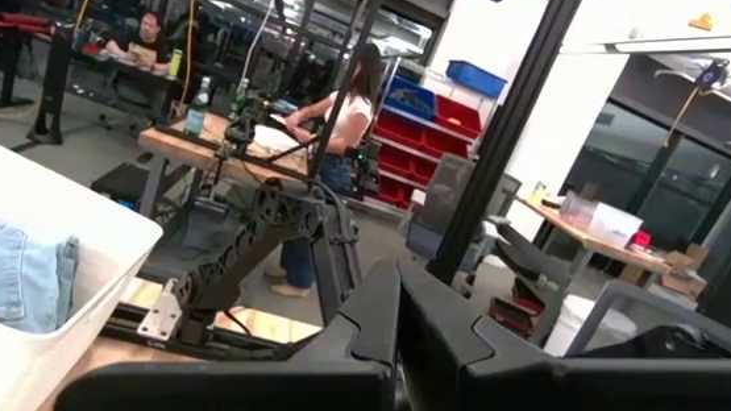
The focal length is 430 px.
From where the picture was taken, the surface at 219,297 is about 0.69m away.
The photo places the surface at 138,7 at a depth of 3.93m.
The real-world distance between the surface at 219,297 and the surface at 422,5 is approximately 4.62m.
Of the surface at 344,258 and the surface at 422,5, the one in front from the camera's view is the surface at 344,258.
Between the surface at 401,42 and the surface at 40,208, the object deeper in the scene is the surface at 401,42.
